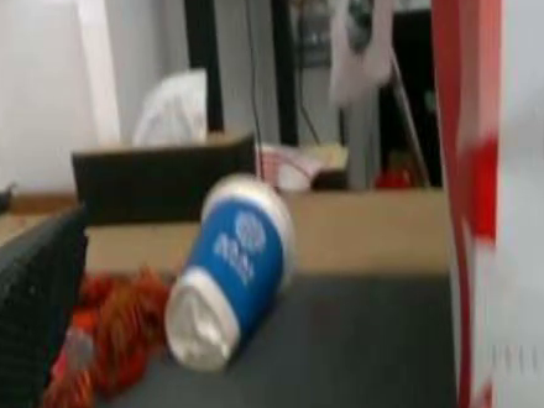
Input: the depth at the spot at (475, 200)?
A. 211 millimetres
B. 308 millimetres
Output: A
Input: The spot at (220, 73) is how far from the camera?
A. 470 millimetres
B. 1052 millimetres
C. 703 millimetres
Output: B
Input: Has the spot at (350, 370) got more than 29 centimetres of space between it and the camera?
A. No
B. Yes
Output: B
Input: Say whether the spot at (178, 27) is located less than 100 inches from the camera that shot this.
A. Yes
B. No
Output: A
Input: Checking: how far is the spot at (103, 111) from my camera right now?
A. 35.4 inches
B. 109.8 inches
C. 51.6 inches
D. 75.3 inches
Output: A
